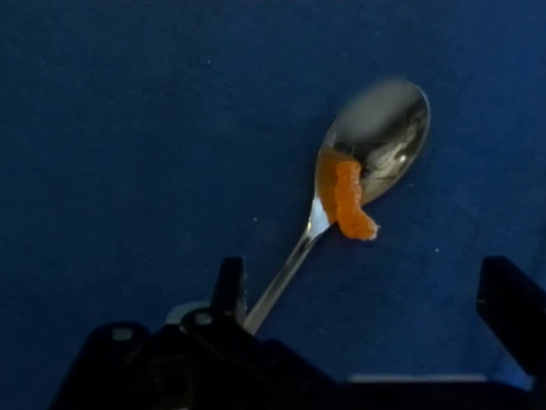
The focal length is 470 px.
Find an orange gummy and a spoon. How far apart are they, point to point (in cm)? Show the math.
Orange gummy: pixel (359, 228), depth ≈ 18.3 cm
Spoon: pixel (379, 128), depth ≈ 18.4 cm
Offset in the image plane ≈ 4.0 cm
Depth offset = 18.4 − 18.3 = 0.1 cm
Distance = √(offset in the image plane² + depth offset²) = √(4.0² + 0.1²) = 4.0 cm
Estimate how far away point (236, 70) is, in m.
0.18
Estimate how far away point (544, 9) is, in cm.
18.6
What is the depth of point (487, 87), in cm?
18.8
